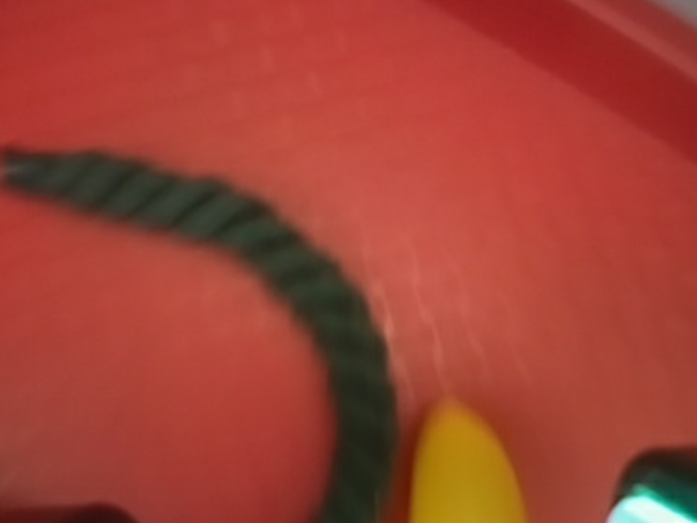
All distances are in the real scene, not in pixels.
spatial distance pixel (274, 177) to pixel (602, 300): 6.5 centimeters.
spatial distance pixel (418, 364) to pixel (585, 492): 3.9 centimeters.
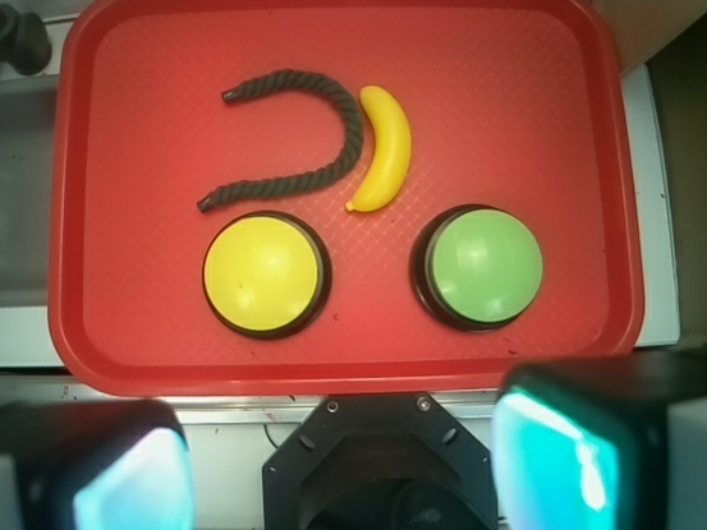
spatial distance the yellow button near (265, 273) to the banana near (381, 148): 11.0 centimeters.
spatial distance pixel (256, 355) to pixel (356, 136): 16.2 centimeters.
